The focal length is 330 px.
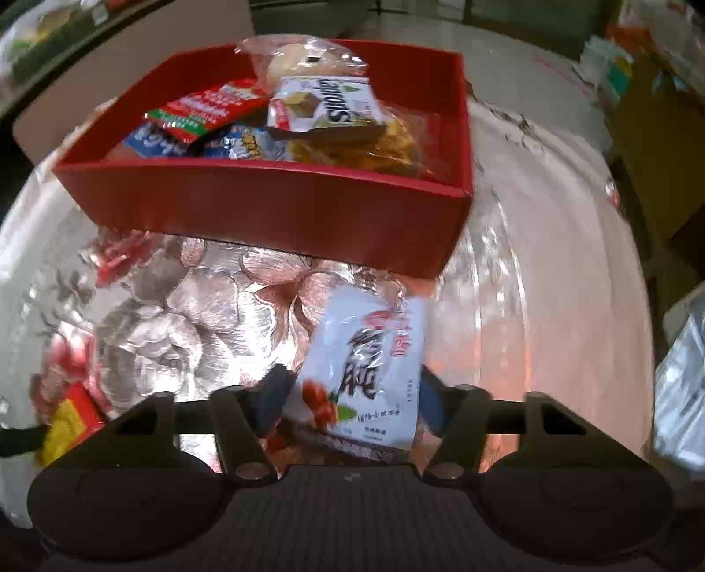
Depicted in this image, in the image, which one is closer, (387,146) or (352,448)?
(352,448)

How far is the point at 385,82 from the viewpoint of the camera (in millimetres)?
241

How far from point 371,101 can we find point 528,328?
155mm

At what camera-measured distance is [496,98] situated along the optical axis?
2.500 feet

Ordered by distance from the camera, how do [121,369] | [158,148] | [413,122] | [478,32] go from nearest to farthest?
[121,369]
[158,148]
[413,122]
[478,32]

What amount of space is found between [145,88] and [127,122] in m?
0.041

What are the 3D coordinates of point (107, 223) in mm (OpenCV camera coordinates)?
(-194, -60, 204)

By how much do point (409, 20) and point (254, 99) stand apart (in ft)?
4.942

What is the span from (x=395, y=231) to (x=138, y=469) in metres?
0.138

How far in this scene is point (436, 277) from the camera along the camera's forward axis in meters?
0.181

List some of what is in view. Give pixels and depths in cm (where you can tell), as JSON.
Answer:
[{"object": "silvery bag", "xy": [683, 396]}, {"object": "Trolli packet", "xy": [71, 418]}, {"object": "red box", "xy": [273, 202], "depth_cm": 15.1}]

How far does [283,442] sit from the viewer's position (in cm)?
14.3

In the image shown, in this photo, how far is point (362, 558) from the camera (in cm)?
3.6

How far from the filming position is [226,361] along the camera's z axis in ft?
0.545

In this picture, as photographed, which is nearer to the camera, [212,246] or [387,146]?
[387,146]

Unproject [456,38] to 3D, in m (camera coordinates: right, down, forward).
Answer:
(0.439, -1.090, 1.006)

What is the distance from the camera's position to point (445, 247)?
15.4 centimetres

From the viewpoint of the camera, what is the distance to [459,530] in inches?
1.57
